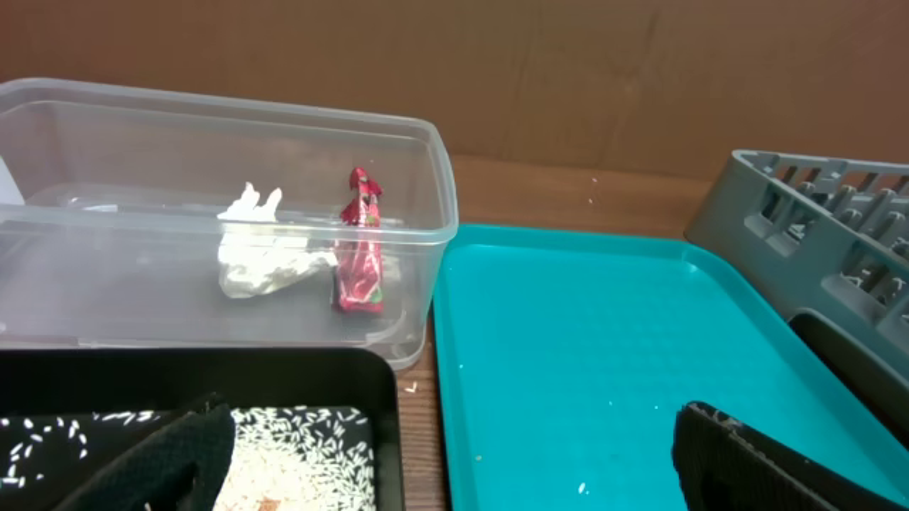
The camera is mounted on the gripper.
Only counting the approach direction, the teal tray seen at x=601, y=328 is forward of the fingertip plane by 23.6 centimetres.
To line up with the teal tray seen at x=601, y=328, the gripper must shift right.
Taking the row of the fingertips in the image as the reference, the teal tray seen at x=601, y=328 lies above it.
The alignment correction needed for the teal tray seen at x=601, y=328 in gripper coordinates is 11.6 centimetres right and 14.2 centimetres down.
